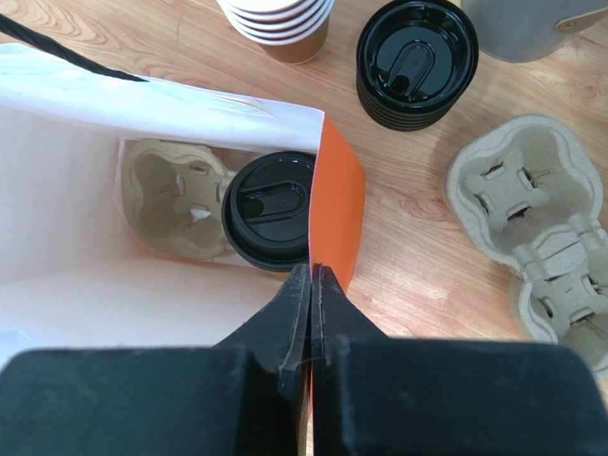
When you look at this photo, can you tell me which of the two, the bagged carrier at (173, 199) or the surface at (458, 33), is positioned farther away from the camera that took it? The bagged carrier at (173, 199)
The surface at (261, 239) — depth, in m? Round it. 0.27 metres
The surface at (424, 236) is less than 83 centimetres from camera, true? Yep
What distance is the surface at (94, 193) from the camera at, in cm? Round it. 34 centimetres
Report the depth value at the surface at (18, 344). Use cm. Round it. 20 centimetres
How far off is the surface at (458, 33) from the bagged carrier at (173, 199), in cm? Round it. 28 centimetres
